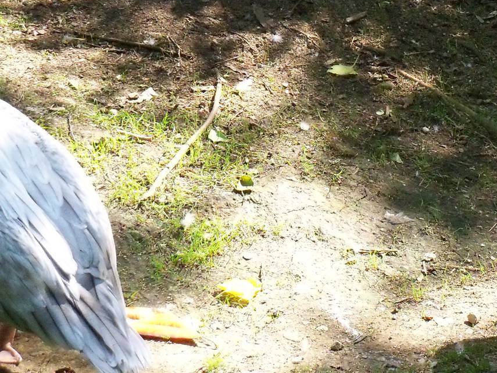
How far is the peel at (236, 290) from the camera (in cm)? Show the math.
Edge pixels: (216, 287), (262, 285)
True size ≈ 9.1 cm
Size in the image = √((262 − 216)² + (287 − 285)²) = 46 px
Focal length ≈ 2840 px
Depth = focal length × true size ÷ size in the image = 2840 × 9.1 ÷ 46 = 561.8 cm
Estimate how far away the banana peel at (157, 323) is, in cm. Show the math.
Edge pixels: (128, 321), (196, 329)
True size ≈ 12.5 cm
Size in the image = √((196 − 128)² + (329 − 321)²) = 68 px
Depth = focal length × true size ÷ size in the image = 2840 × 12.5 ÷ 68 = 522.1 cm
